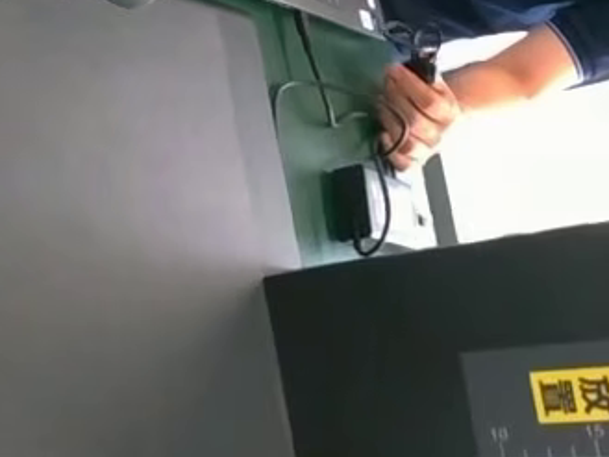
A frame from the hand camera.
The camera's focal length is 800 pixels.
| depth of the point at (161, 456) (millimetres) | 316 |
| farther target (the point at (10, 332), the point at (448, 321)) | point at (448, 321) |
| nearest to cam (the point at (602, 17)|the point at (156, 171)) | point at (156, 171) |
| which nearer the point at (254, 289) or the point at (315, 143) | point at (254, 289) |
